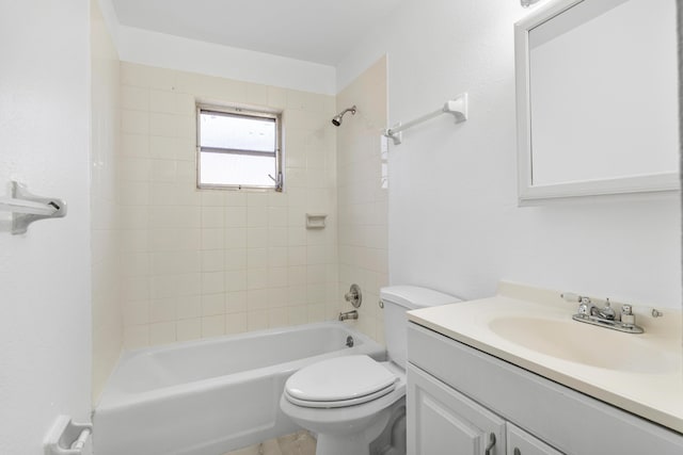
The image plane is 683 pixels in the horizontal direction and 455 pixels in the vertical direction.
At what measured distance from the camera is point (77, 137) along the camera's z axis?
44.6 inches

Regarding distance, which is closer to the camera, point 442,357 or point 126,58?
point 442,357

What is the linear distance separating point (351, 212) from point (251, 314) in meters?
1.05

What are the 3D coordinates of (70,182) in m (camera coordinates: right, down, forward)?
(-0.94, -0.16, 1.07)

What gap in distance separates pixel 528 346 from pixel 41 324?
135 centimetres

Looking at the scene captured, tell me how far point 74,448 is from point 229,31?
221 centimetres

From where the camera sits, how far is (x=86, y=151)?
1259mm

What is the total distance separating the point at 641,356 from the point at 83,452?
1.78 m

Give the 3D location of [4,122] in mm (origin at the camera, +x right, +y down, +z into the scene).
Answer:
(-698, -219, 641)

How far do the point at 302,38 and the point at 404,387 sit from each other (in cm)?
220

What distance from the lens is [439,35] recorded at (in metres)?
1.49

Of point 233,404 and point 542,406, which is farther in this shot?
point 233,404

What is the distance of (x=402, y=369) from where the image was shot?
5.07 ft

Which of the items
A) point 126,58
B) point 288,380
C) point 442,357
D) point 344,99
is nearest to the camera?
point 442,357

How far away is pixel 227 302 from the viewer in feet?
7.16

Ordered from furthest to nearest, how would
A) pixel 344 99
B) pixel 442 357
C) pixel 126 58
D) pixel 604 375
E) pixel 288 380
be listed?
1. pixel 344 99
2. pixel 126 58
3. pixel 288 380
4. pixel 442 357
5. pixel 604 375

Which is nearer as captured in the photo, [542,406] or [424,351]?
[542,406]

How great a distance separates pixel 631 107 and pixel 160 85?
2362mm

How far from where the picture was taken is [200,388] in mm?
1472

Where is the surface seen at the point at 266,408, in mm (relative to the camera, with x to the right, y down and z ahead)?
(-386, 932, 1588)

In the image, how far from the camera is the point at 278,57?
7.65ft

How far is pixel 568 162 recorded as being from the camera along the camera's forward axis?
3.16ft

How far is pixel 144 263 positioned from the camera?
1.98 metres
